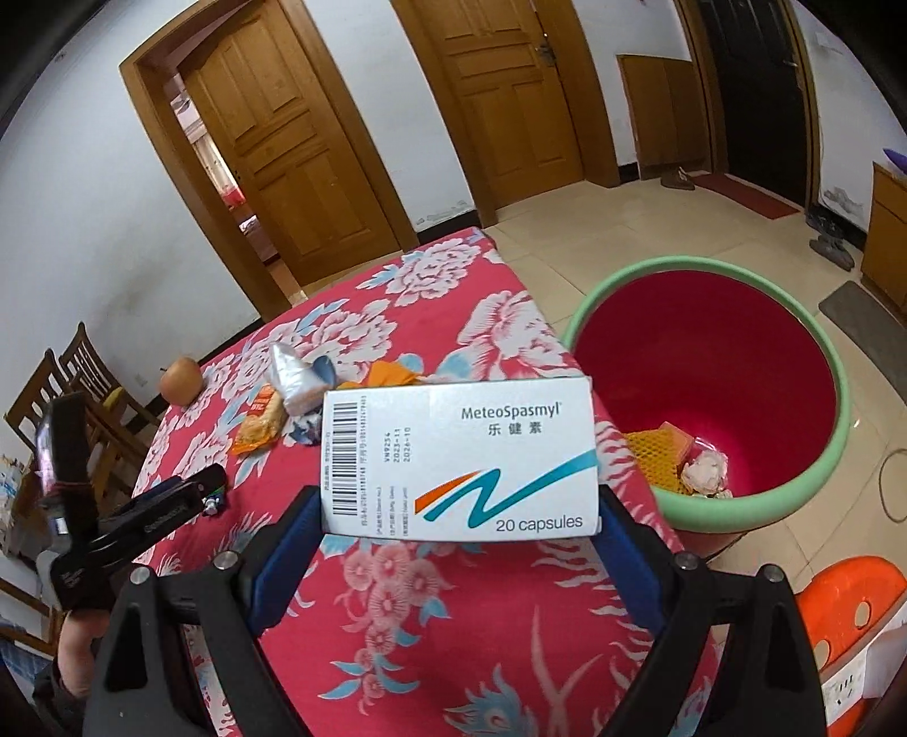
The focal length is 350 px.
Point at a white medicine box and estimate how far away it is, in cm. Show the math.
Position in the image: (459, 460)
Opposite edges: (455, 383), (464, 542)
Size in pixels = sqrt((464 - 455)^2 + (542 - 383)^2) = 159 px
Actual size ≈ 4.6 cm
Depth = focal length * actual size / size in pixels = 350 * 4.6 / 159 = 10.1 cm
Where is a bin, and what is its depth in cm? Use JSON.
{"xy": [708, 363], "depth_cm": 30.8}
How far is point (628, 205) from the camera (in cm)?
150.8
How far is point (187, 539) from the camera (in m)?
0.221
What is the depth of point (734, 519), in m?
0.128
